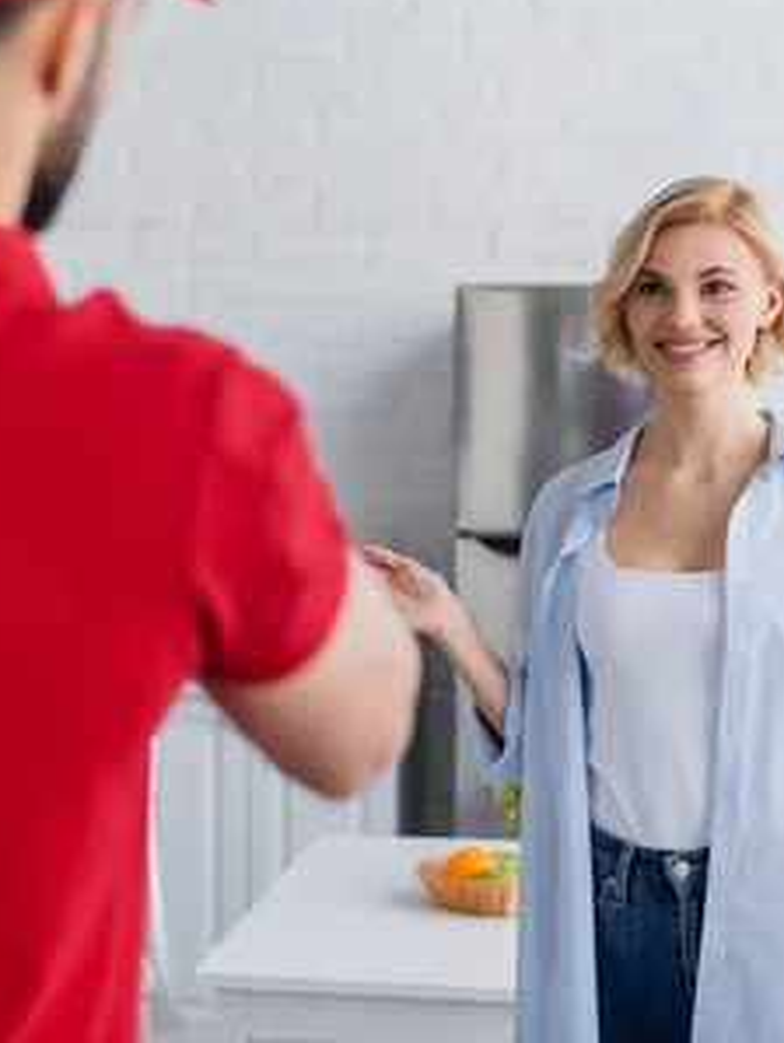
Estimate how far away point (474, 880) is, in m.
3.32
